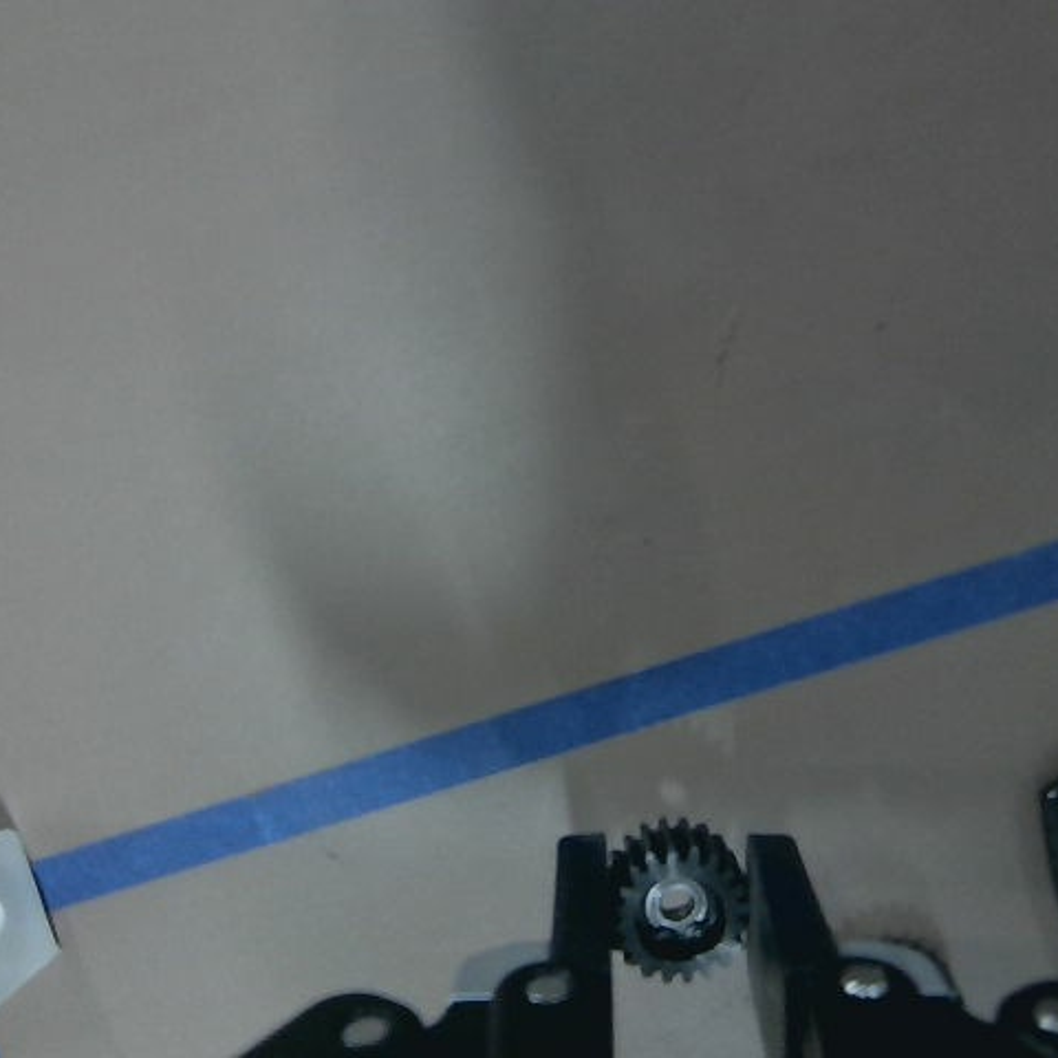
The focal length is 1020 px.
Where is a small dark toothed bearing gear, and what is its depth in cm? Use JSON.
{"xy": [682, 882], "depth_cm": 14.6}
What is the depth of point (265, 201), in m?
0.150
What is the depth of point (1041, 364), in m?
0.153
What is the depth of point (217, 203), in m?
0.150
